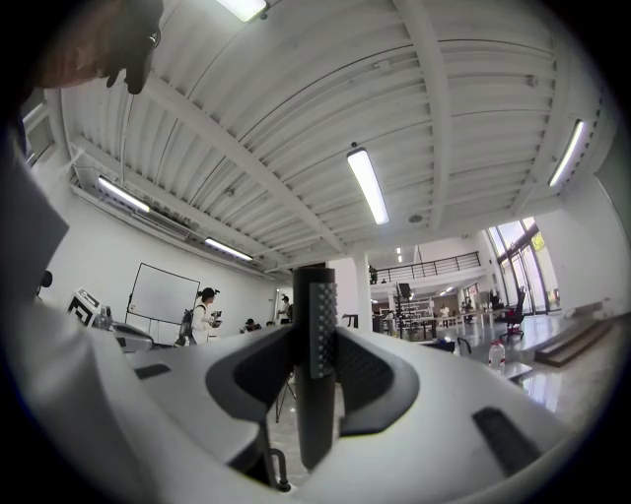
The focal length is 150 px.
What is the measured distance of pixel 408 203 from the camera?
204.3 centimetres

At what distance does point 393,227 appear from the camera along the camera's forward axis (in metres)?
2.691

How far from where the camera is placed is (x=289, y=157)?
4.940 ft

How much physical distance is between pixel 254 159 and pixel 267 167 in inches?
7.60

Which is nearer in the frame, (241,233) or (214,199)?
(214,199)

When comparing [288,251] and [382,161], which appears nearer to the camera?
[382,161]

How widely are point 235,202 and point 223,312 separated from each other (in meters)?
3.244

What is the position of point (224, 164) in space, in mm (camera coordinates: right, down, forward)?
(-1148, -1082, 1538)

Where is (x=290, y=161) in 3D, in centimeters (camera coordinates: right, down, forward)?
(-29.6, -104.0, 157.0)

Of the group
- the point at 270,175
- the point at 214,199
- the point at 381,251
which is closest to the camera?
the point at 270,175

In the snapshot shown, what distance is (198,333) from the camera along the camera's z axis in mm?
1747

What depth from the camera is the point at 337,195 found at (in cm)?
204.5

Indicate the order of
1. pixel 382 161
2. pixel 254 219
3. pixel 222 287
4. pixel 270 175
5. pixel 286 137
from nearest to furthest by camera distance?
1. pixel 286 137
2. pixel 382 161
3. pixel 270 175
4. pixel 254 219
5. pixel 222 287

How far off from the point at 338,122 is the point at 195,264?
4.370 metres

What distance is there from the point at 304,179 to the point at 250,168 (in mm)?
677

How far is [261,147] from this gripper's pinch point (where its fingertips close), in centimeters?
184.0

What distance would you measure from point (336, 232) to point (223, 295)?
3612 millimetres

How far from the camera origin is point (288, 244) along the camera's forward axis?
3.088m

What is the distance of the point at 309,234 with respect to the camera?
121.95 inches

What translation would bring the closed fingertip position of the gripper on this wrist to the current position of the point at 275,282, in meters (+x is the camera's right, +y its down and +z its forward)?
(-1.446, 1.085, 5.104)

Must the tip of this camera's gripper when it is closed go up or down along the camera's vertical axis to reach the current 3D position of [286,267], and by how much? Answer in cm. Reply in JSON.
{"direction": "down", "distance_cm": 42.4}

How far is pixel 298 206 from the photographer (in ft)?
6.936

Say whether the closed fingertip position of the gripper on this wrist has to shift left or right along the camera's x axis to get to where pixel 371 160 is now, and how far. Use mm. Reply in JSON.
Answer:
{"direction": "right", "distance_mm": 641}

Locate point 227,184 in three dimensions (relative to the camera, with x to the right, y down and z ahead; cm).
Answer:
(-126.6, -95.0, 183.9)

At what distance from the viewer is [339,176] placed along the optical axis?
5.696 ft

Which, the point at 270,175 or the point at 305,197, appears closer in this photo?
the point at 270,175

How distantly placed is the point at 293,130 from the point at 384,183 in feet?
4.218
